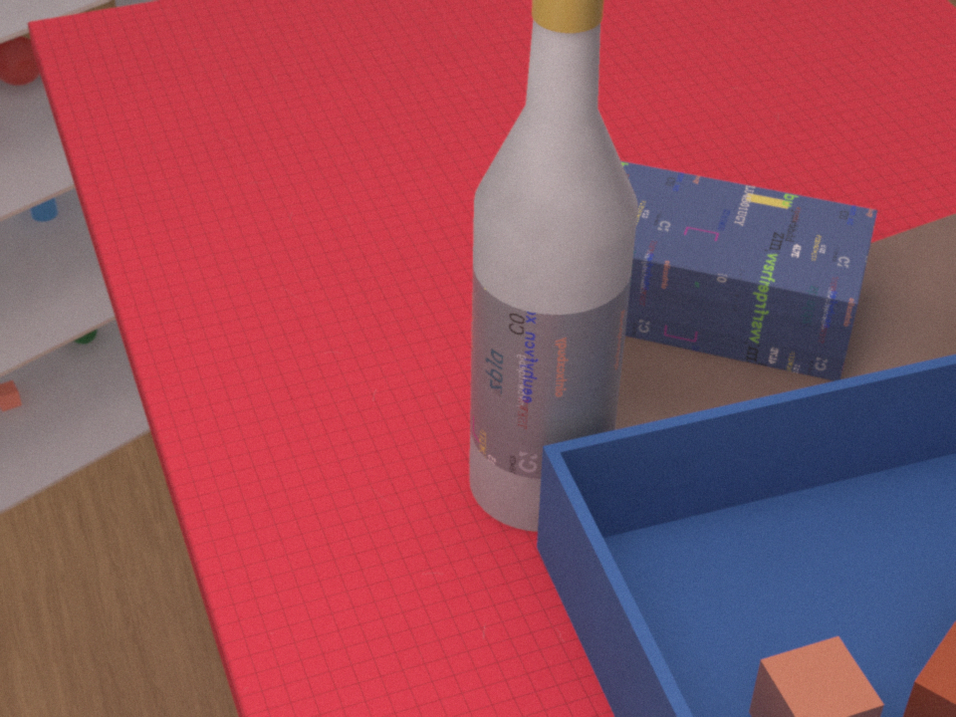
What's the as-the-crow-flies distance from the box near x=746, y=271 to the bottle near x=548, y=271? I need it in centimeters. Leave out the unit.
22.1
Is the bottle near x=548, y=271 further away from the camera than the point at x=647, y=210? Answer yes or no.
no
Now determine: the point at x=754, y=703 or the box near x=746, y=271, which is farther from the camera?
box near x=746, y=271
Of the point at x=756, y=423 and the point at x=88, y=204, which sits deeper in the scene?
point at x=88, y=204
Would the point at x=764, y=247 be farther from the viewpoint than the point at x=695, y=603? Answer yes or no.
yes
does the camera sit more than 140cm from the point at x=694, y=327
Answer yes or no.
no
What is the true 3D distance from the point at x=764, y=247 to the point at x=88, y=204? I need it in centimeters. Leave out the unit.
44.1
